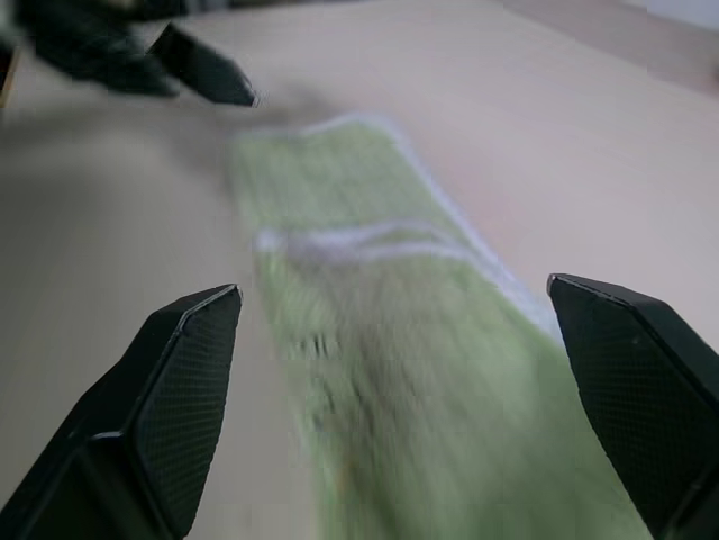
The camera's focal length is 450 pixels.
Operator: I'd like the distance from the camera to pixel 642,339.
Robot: That's 7 cm.
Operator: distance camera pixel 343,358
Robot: The depth is 19 cm.
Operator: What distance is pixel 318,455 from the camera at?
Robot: The depth is 16 cm.
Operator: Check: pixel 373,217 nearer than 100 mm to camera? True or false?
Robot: False
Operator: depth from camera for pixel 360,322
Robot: It's roughly 20 cm from the lens.
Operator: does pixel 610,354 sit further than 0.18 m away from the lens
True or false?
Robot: False
